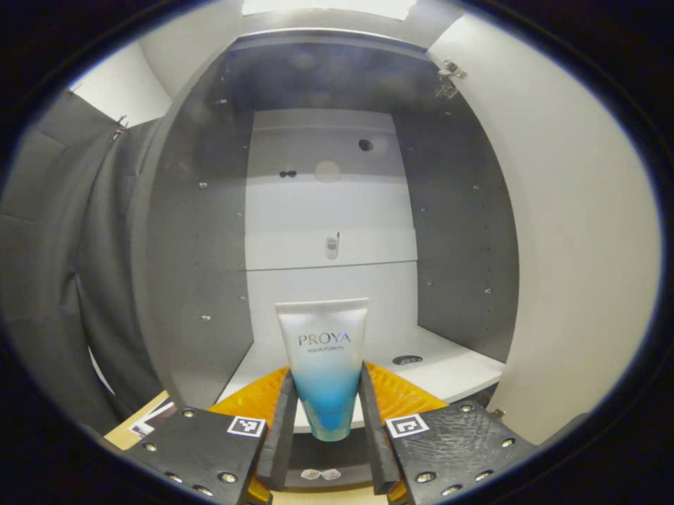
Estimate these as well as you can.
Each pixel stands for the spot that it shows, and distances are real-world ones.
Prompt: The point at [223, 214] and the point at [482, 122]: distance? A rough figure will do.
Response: Approximately 0.42 m

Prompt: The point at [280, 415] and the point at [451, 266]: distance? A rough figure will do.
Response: Approximately 0.37 m

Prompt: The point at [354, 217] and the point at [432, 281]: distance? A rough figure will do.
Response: Approximately 0.22 m

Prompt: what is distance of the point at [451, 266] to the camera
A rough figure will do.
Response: Approximately 0.36 m

